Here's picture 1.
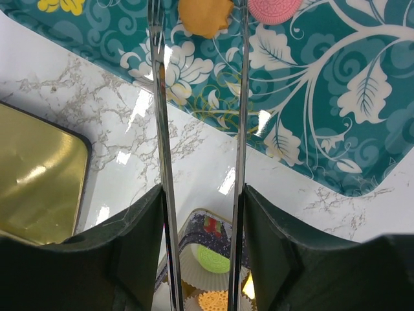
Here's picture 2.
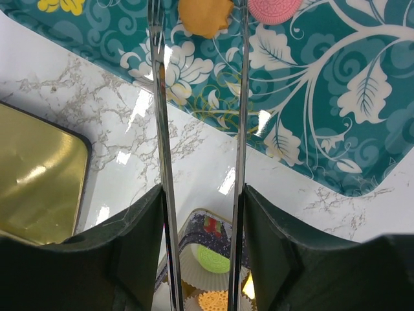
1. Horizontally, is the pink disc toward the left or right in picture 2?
Right.
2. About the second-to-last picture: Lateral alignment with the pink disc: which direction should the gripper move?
Right.
